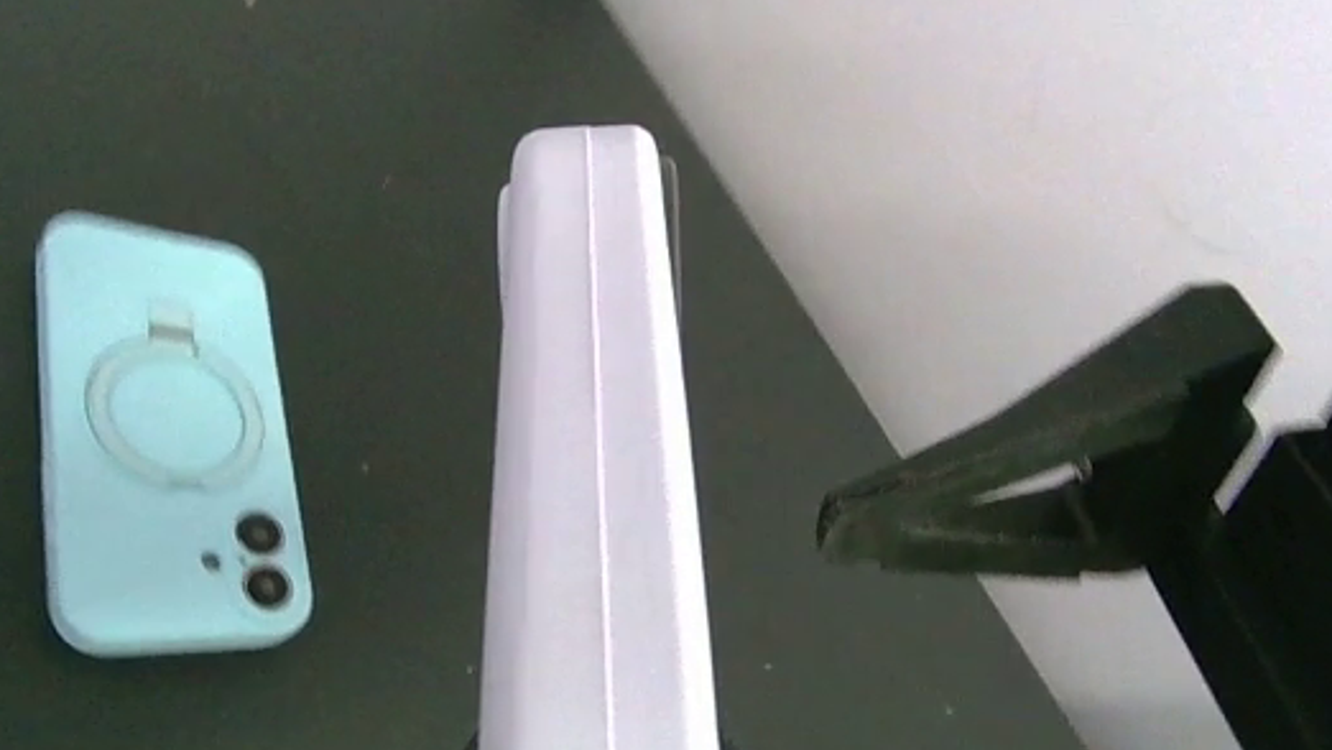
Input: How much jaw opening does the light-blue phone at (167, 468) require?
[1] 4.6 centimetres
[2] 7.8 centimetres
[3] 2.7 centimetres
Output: 2
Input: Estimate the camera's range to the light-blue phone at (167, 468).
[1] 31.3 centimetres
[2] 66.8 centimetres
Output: 1
